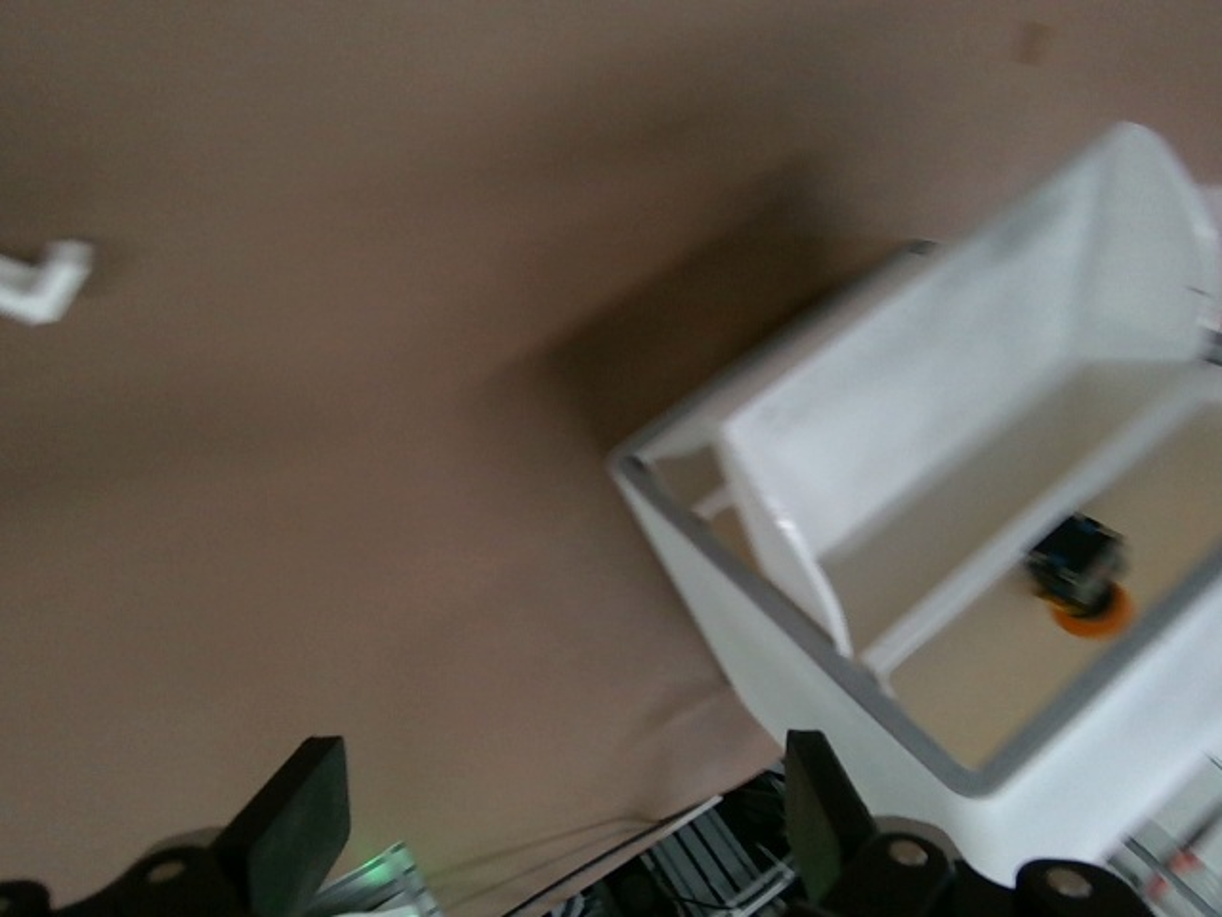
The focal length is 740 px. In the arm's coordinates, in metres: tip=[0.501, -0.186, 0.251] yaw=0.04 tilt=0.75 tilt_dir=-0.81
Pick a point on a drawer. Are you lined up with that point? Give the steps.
Drawer: pixel (898, 440)
Spot straight below the gripper: (299, 332)
Gap right in the image ≈ 0.274 m
Gap up in the image ≈ -0.088 m
Image right, in the arm's axes = (cos(yaw), sin(yaw)) = (cos(0.04), sin(0.04)) = (0.999, 0.040)
Image up, in the arm's axes = (-sin(yaw), cos(yaw)) = (-0.040, 0.999)
Move = gap right × image right + gap up × image up = 0.274 × (0.999, 0.040) + (-0.088) × (-0.040, 0.999) = (0.277, -0.077) m
Goal = tip + move = (0.501, -0.186) + (0.277, -0.077) = (0.778, -0.263) m
Length of the move = √(0.277² + (-0.077)²) = 0.288 m
Lined up (within 0.02 m)? 0.288 ≥ 0.02, so no
